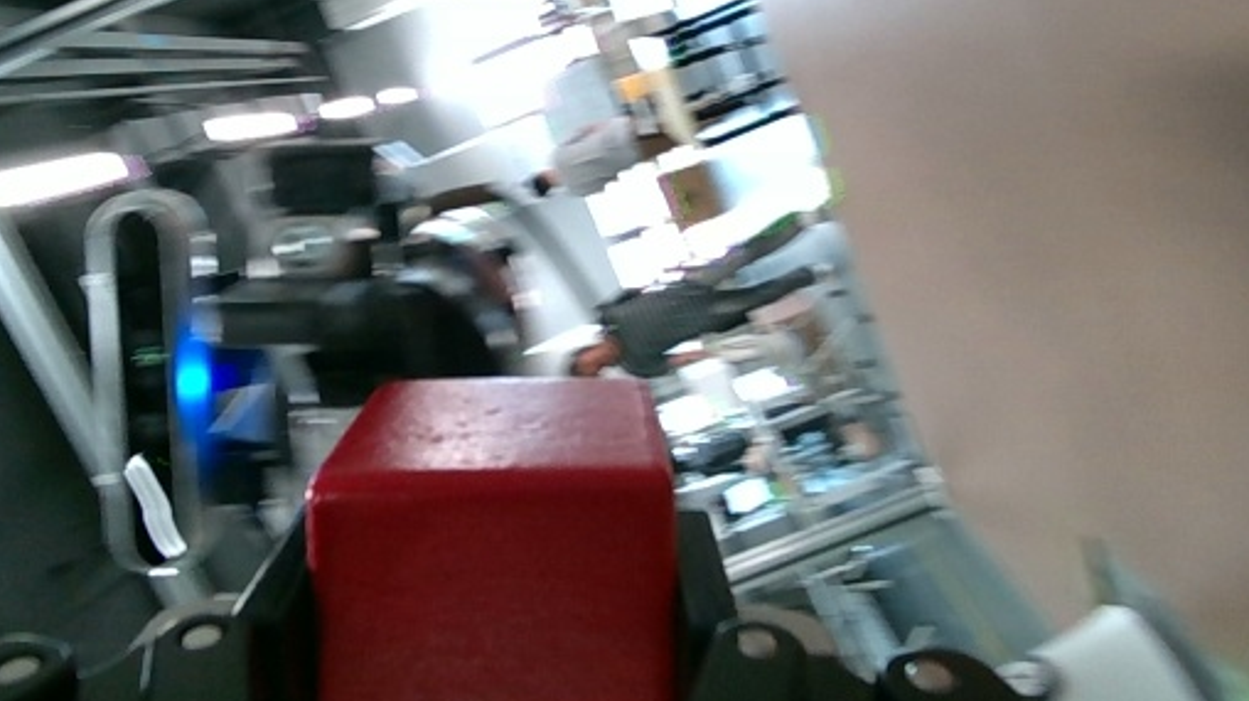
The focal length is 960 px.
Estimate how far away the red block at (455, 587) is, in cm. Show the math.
Actual size ≈ 4.9 cm
Edges: (315, 587), (674, 587)
Apparent size = 674 - 315 = 359 px
Distance = focal length * actual size / apparent size = 960 * 4.9 / 359 = 13.1 cm
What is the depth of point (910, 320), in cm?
118.4
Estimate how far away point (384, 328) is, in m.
0.268
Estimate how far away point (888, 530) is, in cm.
149.7
